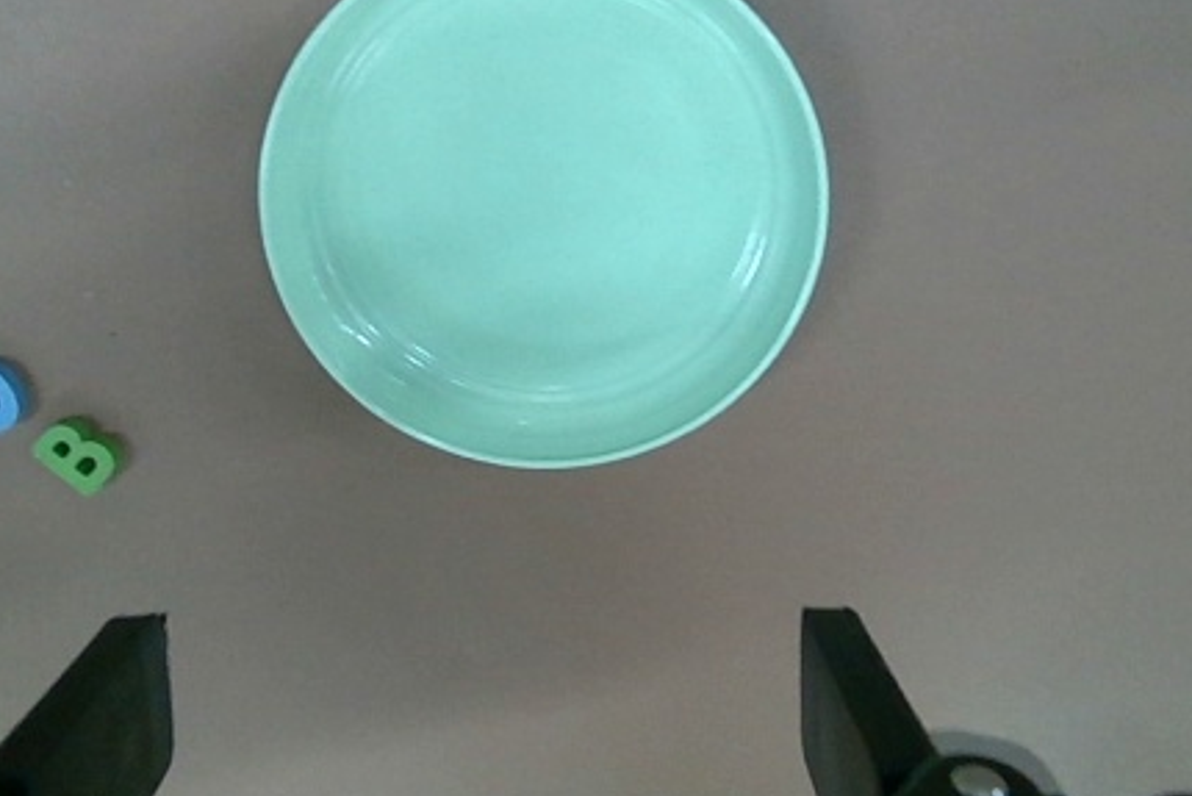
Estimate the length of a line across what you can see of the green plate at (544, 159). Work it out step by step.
Physical span ≈ 19.5 cm
Opposite edges: (261, 195), (824, 195)
Apparent span = 824 - 261 = 563 px
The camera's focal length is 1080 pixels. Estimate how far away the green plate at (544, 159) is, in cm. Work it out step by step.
Distance from the camera = focal length · physical span / apparent span = 1080 · 19.5 / 563 = 37.4 cm
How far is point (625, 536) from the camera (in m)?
0.445
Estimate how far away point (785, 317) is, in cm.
38.4
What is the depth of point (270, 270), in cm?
41.3
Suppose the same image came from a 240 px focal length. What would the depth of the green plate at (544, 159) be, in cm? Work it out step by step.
Distance from the camera = focal length · physical span / apparent span = 240 · 19.5 / 563 = 8.3 cm
